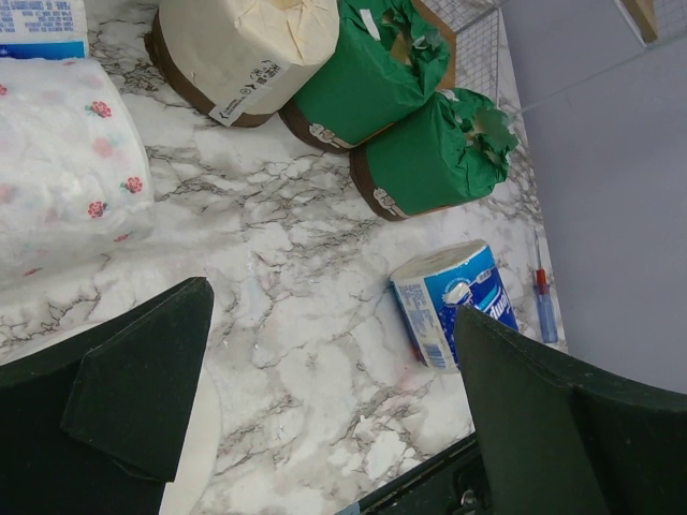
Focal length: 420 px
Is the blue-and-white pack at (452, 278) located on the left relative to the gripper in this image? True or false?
false

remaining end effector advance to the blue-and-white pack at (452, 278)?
Around 16.5 cm to go.

